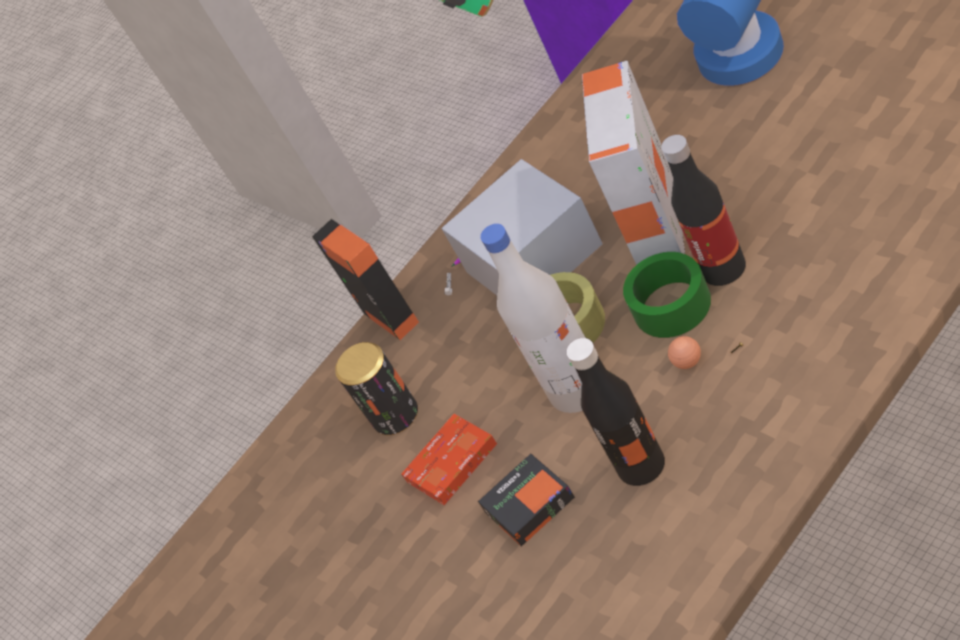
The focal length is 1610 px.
In camera coordinates, the box near column 630, row 162 has a depth of 6 ft.
Looking through the camera, the spot at column 897, row 166 is about 7 ft away.
From the camera's viewpoint, the farther of the spot at column 471, row 173 and the spot at column 702, row 307 is the spot at column 471, row 173.
